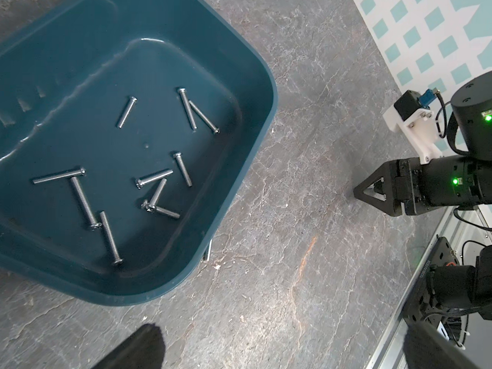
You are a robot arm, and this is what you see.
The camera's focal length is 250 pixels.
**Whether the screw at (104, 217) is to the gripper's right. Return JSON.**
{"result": false}

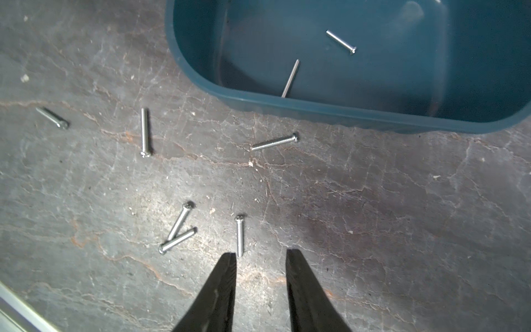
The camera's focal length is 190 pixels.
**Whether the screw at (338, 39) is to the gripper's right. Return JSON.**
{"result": true}

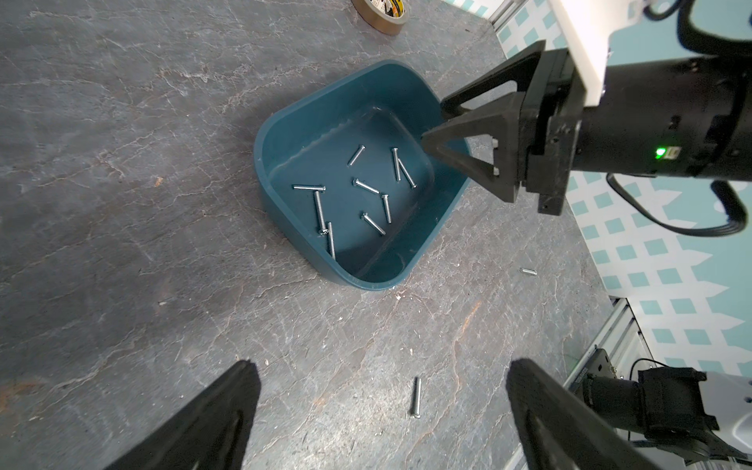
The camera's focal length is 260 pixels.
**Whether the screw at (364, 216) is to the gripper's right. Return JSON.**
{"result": false}

